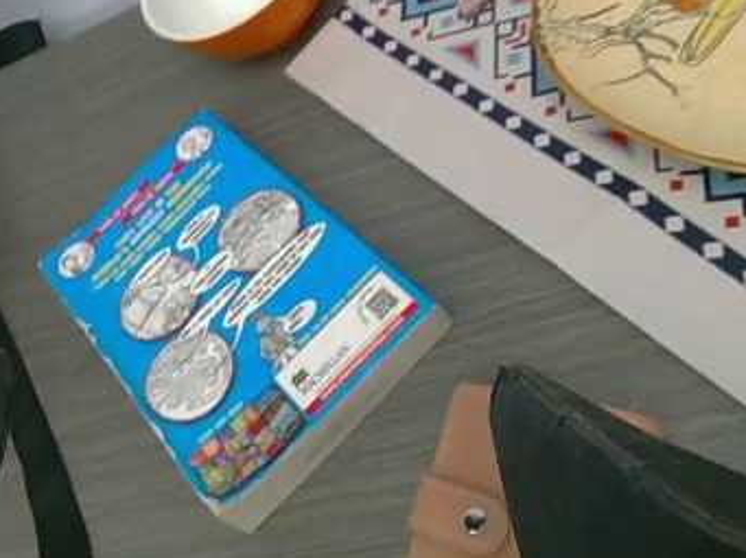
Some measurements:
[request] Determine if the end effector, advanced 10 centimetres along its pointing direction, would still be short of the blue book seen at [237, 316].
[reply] yes
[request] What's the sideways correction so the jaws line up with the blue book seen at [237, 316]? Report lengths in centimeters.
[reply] left 1.0 centimetres
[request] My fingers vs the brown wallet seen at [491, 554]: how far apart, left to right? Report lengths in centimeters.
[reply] right 8.5 centimetres
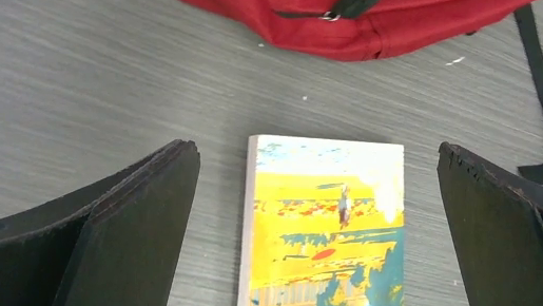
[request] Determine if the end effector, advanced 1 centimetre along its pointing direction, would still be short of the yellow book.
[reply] yes
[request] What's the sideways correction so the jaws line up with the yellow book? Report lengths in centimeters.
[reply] right 0.3 centimetres
